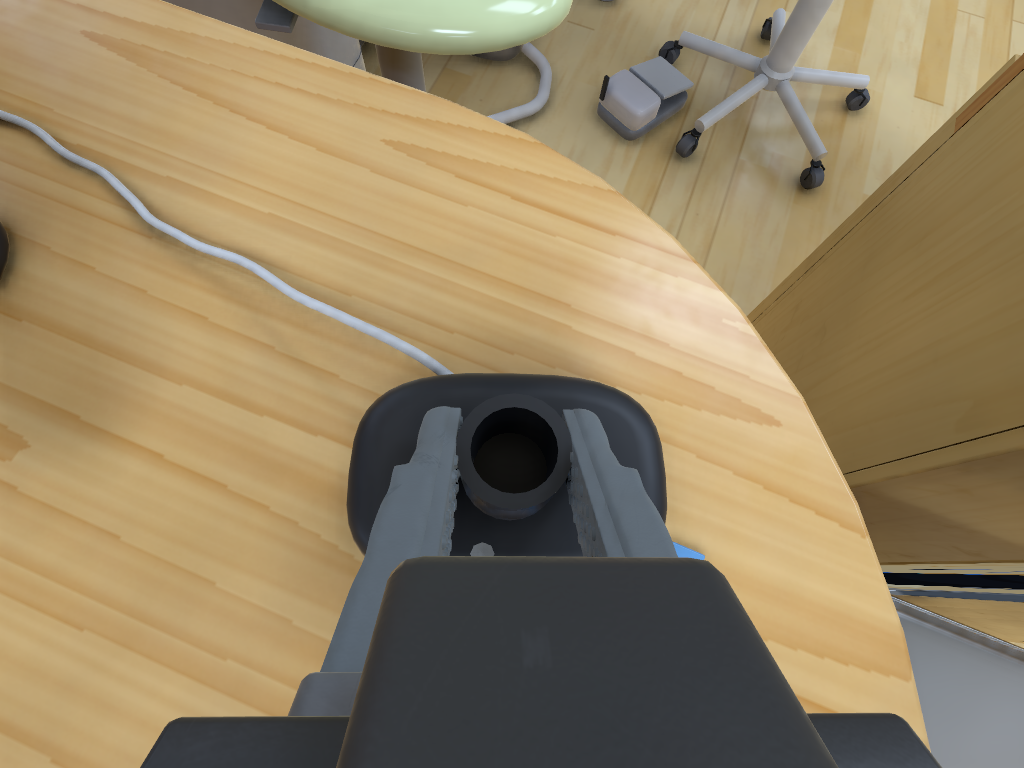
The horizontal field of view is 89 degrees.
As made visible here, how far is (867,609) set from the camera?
22.2 centimetres

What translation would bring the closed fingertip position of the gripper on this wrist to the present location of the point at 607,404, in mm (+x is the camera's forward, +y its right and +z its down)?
(14, 33, -8)

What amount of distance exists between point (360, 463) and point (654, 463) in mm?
98

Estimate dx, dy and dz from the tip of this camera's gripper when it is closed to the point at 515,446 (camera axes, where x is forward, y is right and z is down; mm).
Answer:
(5, 1, 5)

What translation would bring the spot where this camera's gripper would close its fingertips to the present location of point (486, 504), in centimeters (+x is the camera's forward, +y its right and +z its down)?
(-2.4, -0.7, 1.8)

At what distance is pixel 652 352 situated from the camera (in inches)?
10.13

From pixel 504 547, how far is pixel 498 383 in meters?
0.06

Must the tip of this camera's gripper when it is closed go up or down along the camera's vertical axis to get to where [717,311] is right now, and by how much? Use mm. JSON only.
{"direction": "up", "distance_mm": 52}

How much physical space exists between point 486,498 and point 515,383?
0.183ft

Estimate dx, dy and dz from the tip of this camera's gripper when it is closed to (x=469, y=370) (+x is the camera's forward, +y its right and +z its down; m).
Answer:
(0.082, -0.020, -0.022)

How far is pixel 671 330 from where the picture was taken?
10.30 inches

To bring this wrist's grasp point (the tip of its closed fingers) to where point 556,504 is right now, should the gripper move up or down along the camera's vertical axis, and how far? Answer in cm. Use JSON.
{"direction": "down", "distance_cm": 2.4}

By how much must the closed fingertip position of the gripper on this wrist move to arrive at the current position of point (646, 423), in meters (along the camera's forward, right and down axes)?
(0.014, 0.047, -0.002)

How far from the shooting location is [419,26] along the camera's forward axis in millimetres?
500

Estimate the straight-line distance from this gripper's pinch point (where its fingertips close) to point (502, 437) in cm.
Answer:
0.7

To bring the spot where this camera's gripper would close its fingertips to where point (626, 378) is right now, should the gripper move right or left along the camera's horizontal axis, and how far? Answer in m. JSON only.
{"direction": "right", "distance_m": 0.055}

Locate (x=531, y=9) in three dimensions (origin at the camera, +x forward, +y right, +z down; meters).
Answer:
(0.516, 0.019, -0.367)

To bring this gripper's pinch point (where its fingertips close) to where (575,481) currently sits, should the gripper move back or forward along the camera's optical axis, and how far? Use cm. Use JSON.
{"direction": "back", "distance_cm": 3.1}

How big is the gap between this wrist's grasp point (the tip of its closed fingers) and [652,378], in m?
0.11

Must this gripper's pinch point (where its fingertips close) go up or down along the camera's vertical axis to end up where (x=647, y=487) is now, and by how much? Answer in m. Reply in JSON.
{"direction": "down", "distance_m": 0.019}
